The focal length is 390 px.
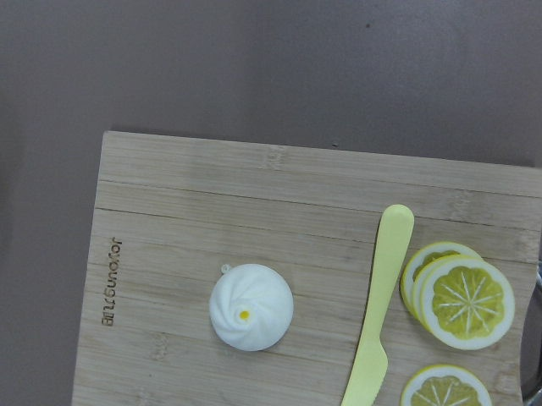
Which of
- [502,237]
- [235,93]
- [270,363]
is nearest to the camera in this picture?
[502,237]

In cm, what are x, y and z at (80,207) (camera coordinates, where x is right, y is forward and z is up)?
(-16.2, 33.2, -0.5)

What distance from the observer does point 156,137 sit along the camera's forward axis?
31.1 cm

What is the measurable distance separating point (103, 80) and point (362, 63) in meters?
0.21

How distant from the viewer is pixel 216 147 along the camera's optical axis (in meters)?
0.30

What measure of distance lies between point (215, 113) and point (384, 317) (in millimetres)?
203

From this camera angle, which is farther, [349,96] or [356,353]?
[349,96]

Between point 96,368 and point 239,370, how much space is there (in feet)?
0.38

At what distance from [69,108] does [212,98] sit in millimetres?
127

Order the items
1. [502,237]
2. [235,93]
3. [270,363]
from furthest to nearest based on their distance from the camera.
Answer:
[235,93] > [270,363] > [502,237]

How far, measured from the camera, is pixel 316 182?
0.948 feet

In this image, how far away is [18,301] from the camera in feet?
1.10

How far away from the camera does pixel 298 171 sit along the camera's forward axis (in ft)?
0.96

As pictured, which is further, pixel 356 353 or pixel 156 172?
pixel 156 172

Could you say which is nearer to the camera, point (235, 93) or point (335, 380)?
point (335, 380)

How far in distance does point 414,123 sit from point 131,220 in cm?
23.1

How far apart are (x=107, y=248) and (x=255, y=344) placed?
143 millimetres

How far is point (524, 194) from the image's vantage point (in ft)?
0.87

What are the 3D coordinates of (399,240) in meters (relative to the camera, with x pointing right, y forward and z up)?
(0.088, 0.271, -0.027)

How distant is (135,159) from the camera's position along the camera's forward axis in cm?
31.3

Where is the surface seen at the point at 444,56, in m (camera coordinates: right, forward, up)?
(0.129, 0.292, 0.109)

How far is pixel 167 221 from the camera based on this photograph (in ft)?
1.00

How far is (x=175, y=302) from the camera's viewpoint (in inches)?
11.93
